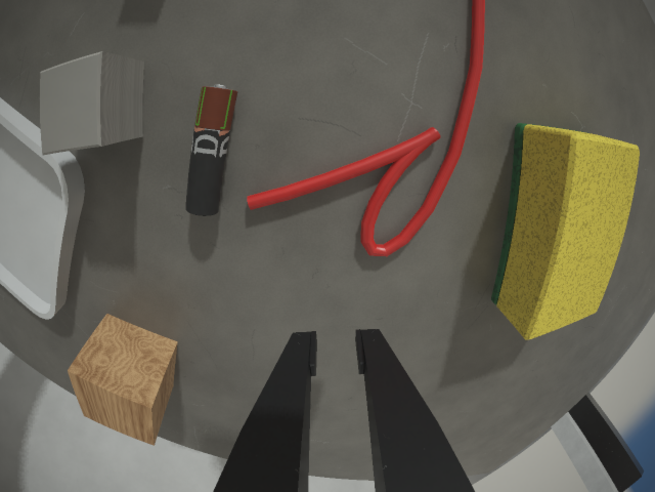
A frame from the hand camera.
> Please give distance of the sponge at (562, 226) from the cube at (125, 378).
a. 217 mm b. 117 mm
a. 217 mm
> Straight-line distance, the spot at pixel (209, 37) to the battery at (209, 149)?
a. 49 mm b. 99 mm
a. 49 mm
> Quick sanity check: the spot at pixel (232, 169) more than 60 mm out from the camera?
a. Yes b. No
a. Yes
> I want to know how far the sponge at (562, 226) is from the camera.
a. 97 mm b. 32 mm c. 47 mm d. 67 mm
a. 97 mm
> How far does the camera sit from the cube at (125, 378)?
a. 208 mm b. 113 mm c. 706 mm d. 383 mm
b. 113 mm
